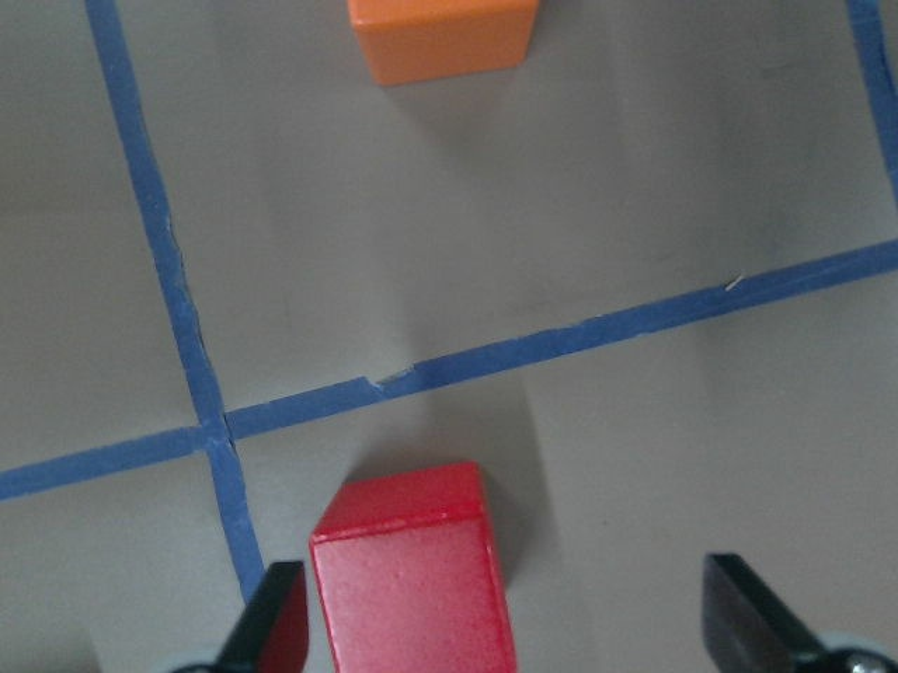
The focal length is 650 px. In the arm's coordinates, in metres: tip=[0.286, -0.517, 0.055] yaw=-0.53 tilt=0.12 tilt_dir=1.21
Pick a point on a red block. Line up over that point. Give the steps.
Red block: at (406, 569)
Spot straight below the gripper: (497, 554)
Gap right in the picture ≈ -0.024 m
Gap up in the picture ≈ -0.003 m
Picture right, in the arm's axes = (cos(yaw), sin(yaw)) = (cos(-0.53), sin(-0.53)) = (0.863, -0.506)
Picture up, in the arm's axes = (-sin(yaw), cos(yaw)) = (0.506, 0.863)
Move = gap right × picture right + gap up × picture up = -0.024 × (0.863, -0.506) + (-0.003) × (0.506, 0.863) = (-0.022, 0.010) m
Goal = tip + move = (0.286, -0.517) + (-0.022, 0.010) = (0.264, -0.507) m
Length of the move = √((-0.022)² + 0.010²) = 0.024 m
Already lined up (within 0.02 m)? 0.024 ≥ 0.02, so no
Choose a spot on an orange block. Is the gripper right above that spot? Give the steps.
Orange block: at (441, 35)
Spot straight below the gripper: (497, 554)
Gap right in the picture ≈ -0.012 m
Gap up in the picture ≈ 0.140 m
Picture right, in the arm's axes = (cos(yaw), sin(yaw)) = (cos(-0.53), sin(-0.53)) = (0.863, -0.506)
Picture up, in the arm's axes = (-sin(yaw), cos(yaw)) = (0.506, 0.863)
Move = gap right × picture right + gap up × picture up = -0.012 × (0.863, -0.506) + 0.140 × (0.506, 0.863) = (0.060, 0.127) m
Goal = tip + move = (0.286, -0.517) + (0.060, 0.127) = (0.346, -0.390) m
Length of the move = √(0.060² + 0.127²) = 0.140 m
Lined up (within 0.02 m)? 0.140 ≥ 0.02, so no
